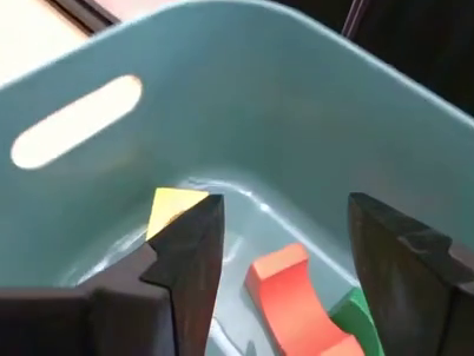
The left-right offset of the red arch block at 307,334 with respect to the end effector is 1.8 centimeters right.
From the hand's current position, the green block at 348,314 is to the right.
The arm's lateral step to align the jaws with the yellow block at 176,200 is 5.0 centimeters left.
In the gripper's frame, the red arch block at 307,334's up/down displacement from the approach line is 9.6 centimeters down.
